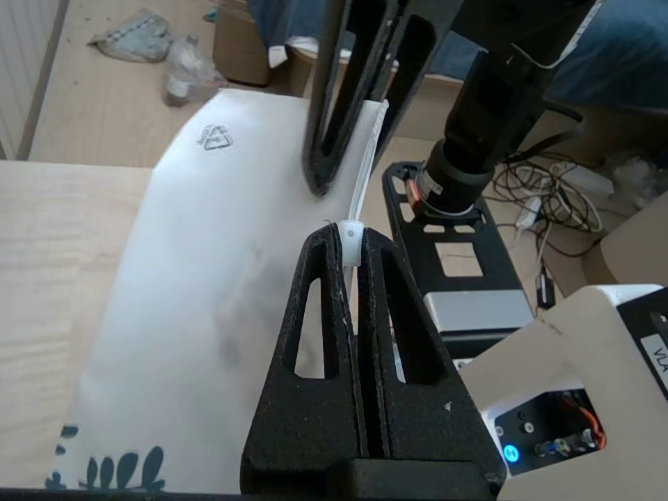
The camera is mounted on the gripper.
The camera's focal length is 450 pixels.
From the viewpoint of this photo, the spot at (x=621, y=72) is 1.50 meters away.
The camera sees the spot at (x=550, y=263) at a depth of 1.59 meters.
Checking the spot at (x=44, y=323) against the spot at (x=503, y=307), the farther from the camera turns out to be the spot at (x=503, y=307).
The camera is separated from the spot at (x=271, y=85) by 1.63 meters.
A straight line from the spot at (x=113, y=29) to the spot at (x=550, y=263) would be 1.74 meters long.
